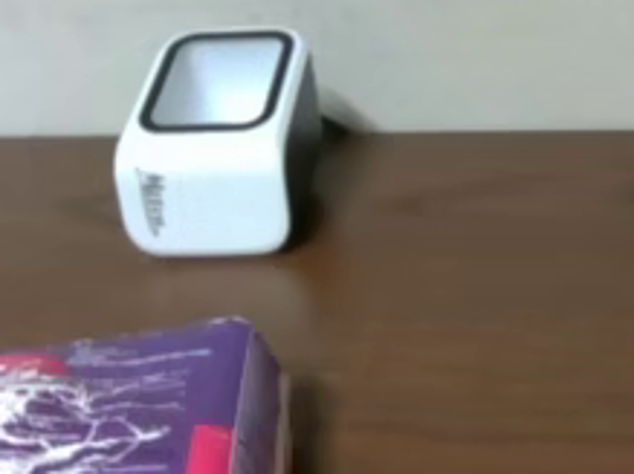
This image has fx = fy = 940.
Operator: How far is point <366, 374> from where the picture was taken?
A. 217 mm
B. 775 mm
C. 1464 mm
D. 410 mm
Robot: D
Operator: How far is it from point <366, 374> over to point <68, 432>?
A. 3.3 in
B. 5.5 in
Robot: B
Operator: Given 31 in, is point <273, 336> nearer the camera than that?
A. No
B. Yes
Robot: B
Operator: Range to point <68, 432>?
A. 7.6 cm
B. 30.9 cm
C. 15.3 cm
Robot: B
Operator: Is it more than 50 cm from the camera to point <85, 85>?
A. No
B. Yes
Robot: B
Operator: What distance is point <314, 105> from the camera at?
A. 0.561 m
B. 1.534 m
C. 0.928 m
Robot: A
